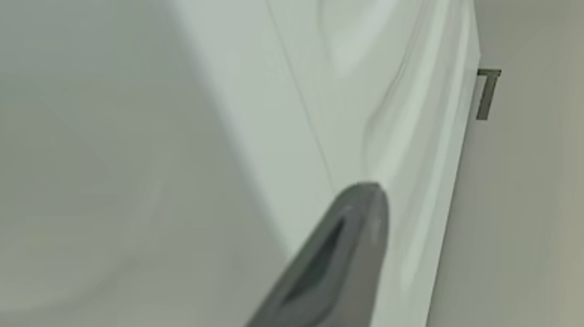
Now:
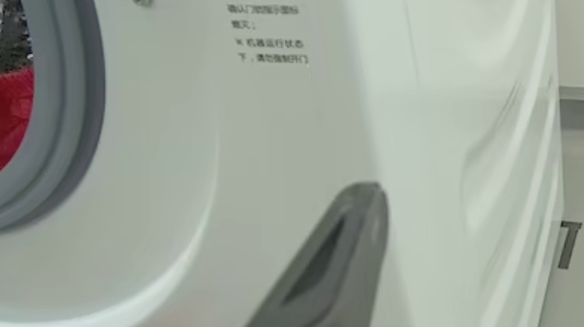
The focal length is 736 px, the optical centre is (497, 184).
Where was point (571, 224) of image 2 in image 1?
[489, 71]
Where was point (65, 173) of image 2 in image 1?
out of view
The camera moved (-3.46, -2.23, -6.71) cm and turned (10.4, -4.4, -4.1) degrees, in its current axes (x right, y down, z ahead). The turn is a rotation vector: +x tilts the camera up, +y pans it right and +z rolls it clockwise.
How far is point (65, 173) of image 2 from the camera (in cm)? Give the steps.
In image 1: out of view, so can't triangulate
Depth ≈ 37.6 cm
